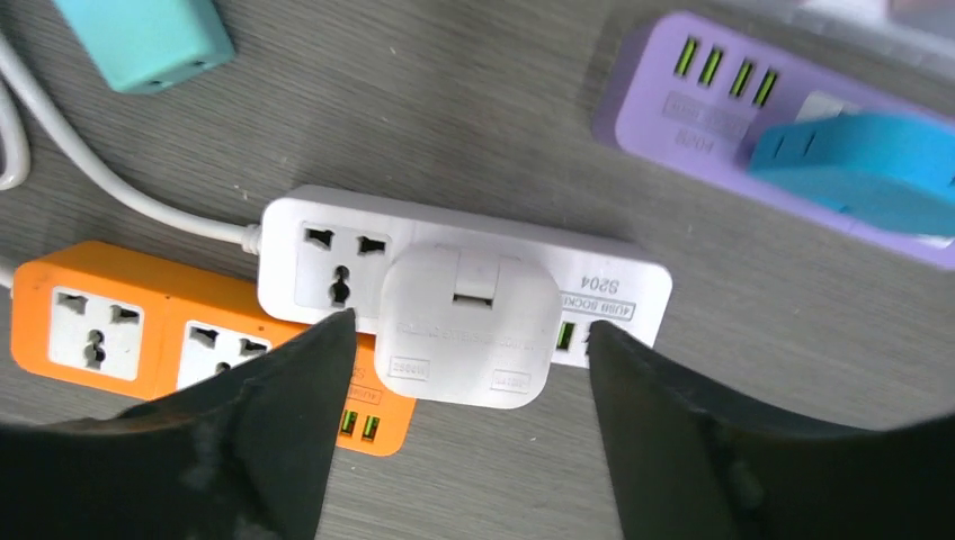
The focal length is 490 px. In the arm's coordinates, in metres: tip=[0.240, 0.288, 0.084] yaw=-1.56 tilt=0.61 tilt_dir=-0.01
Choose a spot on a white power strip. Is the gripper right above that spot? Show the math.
White power strip: at (336, 233)
Going straight down, the gripper lands at: (470, 301)
Offset right in the image ≈ -0.050 m
Offset up in the image ≈ 0.022 m
Image right, in the arm's axes = (cos(yaw), sin(yaw)) = (cos(-1.56), sin(-1.56)) = (0.011, -1.000)
Image up, in the arm's axes = (-sin(yaw), cos(yaw)) = (1.000, 0.011)
Move = offset right × image right + offset up × image up = -0.050 × (0.011, -1.000) + 0.022 × (1.000, 0.011) = (0.021, 0.050) m
New position = tip + move = (0.240, 0.288) + (0.021, 0.050) = (0.261, 0.338) m
Length of the move = √(0.021² + 0.050²) = 0.054 m
Lined up (within 0.02 m)? 0.054 ≥ 0.02, so no
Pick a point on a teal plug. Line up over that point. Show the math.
Teal plug: at (153, 42)
Going straight down, the gripper lands at: (470, 301)
Offset right in the image ≈ -0.106 m
Offset up in the image ≈ 0.086 m
Image right, in the arm's axes = (cos(yaw), sin(yaw)) = (cos(-1.56), sin(-1.56)) = (0.011, -1.000)
Image up, in the arm's axes = (-sin(yaw), cos(yaw)) = (1.000, 0.011)
Move = offset right × image right + offset up × image up = -0.106 × (0.011, -1.000) + 0.086 × (1.000, 0.011) = (0.085, 0.107) m
New position = tip + move = (0.240, 0.288) + (0.085, 0.107) = (0.325, 0.395) m
Length of the move = √(0.085² + 0.107²) = 0.137 m
Lined up already (within 0.02 m)? 0.137 ≥ 0.02, so no
